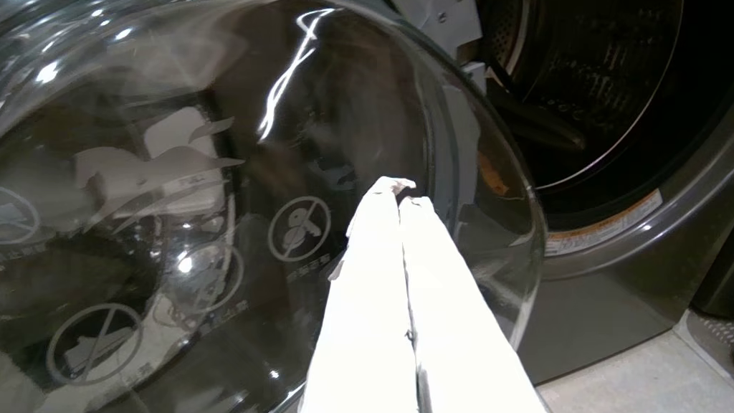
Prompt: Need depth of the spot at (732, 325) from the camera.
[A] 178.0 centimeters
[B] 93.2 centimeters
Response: B

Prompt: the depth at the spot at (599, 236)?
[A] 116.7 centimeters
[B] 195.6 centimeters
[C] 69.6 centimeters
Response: C

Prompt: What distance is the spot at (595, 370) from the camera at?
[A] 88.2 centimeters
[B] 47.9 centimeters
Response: A

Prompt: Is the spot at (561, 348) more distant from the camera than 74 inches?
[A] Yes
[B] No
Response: B

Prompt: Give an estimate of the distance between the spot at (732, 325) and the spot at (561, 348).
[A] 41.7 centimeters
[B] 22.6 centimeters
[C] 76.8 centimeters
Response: A

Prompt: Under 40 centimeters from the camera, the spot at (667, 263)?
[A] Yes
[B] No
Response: B

